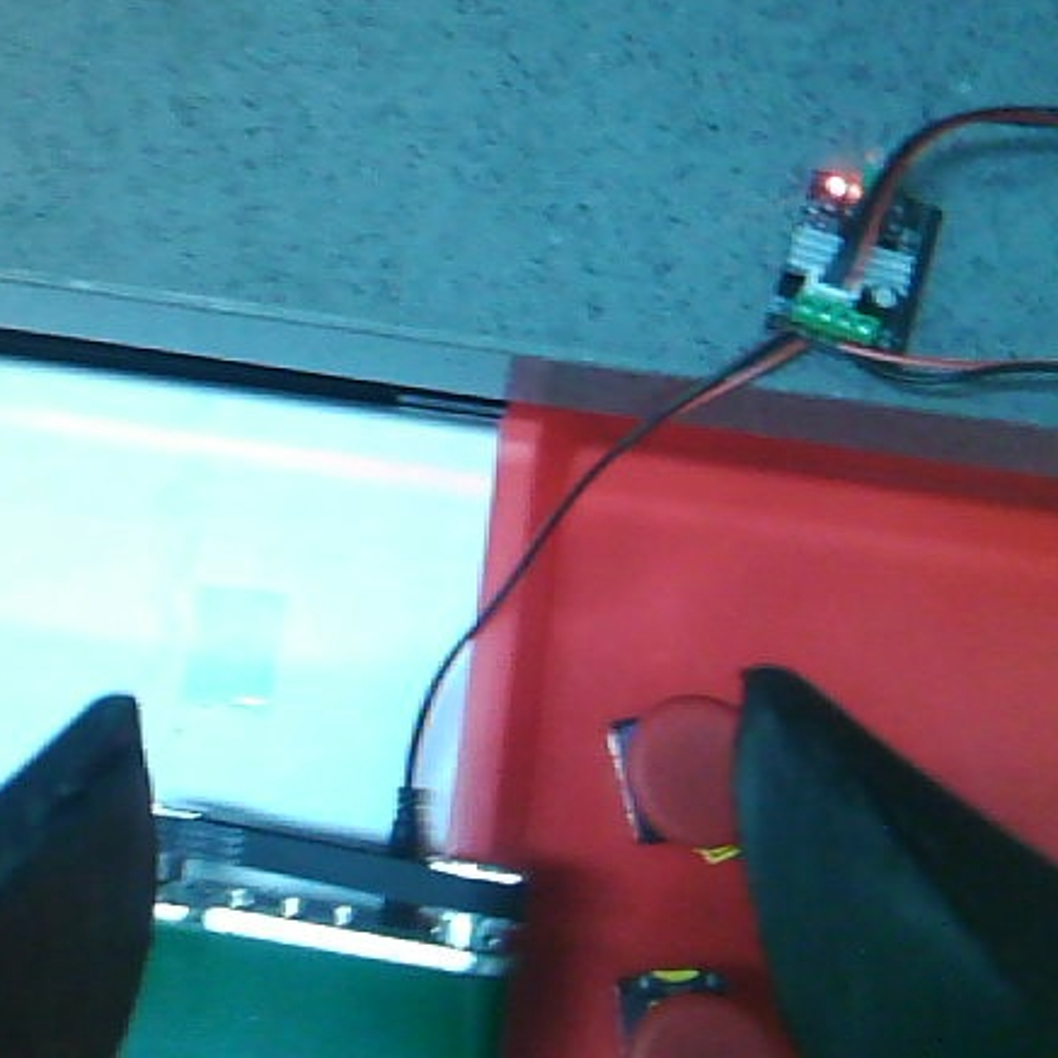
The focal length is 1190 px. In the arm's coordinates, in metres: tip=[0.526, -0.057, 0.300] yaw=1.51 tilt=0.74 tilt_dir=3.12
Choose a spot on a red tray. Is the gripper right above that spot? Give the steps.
Red tray: at (1010, 623)
Spot straight below the gripper: (488, 867)
Gap right in the image ≈ 0.168 m
Gap up in the image ≈ 0.073 m
Image right, in the arm's axes = (cos(yaw), sin(yaw)) = (cos(1.51), sin(1.51)) = (0.061, 0.998)
Image up, in the arm's axes = (-sin(yaw), cos(yaw)) = (-0.998, 0.061)
Move = gap right × image right + gap up × image up = 0.168 × (0.061, 0.998) + 0.073 × (-0.998, 0.061) = (-0.063, 0.172) m
Goal = tip + move = (0.526, -0.057) + (-0.063, 0.172) = (0.463, 0.115) m
Length of the move = √((-0.063)² + 0.172²) = 0.183 m
Lined up (within 0.02 m)? 0.183 ≥ 0.02, so no
